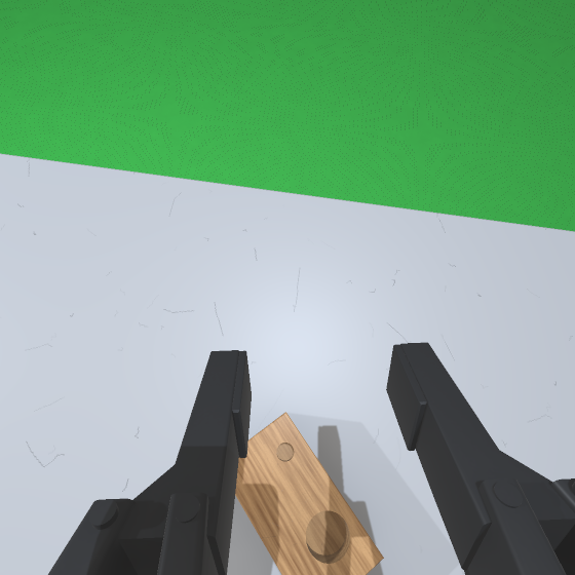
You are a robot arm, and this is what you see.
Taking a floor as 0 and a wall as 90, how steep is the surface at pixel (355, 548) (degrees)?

0

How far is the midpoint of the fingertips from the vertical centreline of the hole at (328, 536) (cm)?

7.3

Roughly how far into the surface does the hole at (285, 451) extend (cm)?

0.5

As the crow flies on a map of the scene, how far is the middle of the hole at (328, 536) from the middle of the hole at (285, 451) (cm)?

4.5

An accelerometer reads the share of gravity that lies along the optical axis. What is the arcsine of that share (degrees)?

70

